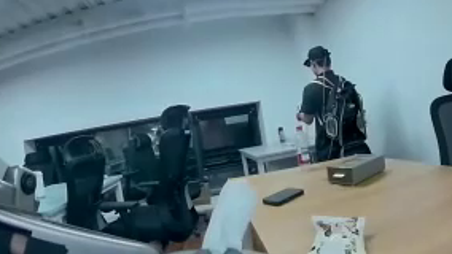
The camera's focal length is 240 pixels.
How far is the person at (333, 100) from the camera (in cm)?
188.9
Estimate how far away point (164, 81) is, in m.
3.124
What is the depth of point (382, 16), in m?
1.692
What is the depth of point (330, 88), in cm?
175.5
